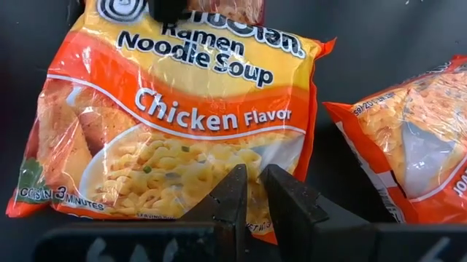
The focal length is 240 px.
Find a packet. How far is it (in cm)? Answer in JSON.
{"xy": [403, 127], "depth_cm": 11.9}
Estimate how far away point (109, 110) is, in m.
0.10
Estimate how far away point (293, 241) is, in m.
0.07
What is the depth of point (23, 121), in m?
0.13
